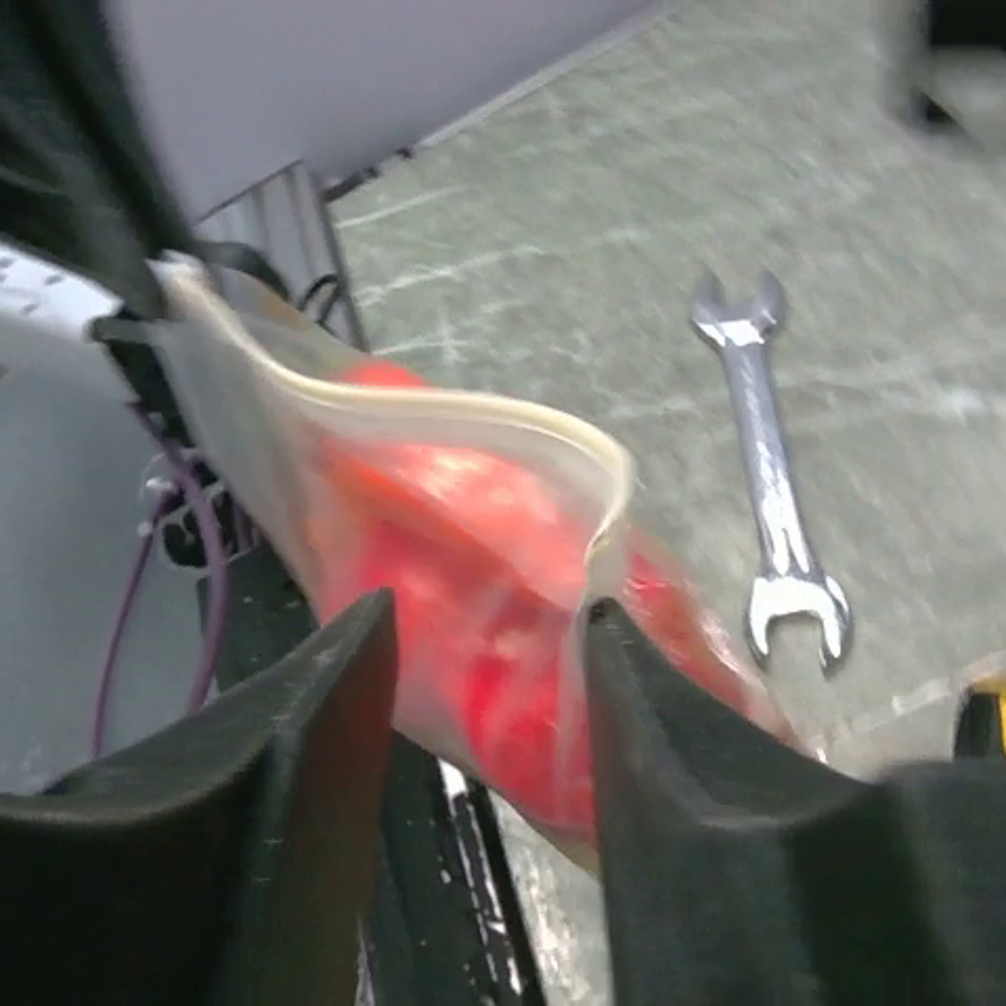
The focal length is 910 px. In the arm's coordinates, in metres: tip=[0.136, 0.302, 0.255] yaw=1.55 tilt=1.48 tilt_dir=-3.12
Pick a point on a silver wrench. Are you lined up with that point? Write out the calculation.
Silver wrench: at (791, 585)
Where the gripper would land if it went straight down: (754, 896)
Offset right in the image ~ 0.032 m
Offset up in the image ~ 0.122 m
Image right, in the arm's axes = (cos(yaw), sin(yaw)) = (cos(1.55), sin(1.55)) = (0.021, 1.000)
Image up, in the arm's axes = (-sin(yaw), cos(yaw)) = (-1.000, 0.021)
Move = offset right * image right + offset up * image up = 0.032 * (0.021, 1.000) + 0.122 * (-1.000, 0.021) = (-0.121, 0.035) m
Target = tip + move = (0.136, 0.302) + (-0.121, 0.035) = (0.015, 0.337) m
Distance to move = sqrt((-0.121)**2 + 0.035**2) = 0.126 m
Lined up (within 0.02 m)? 0.126 >= 0.02, so no
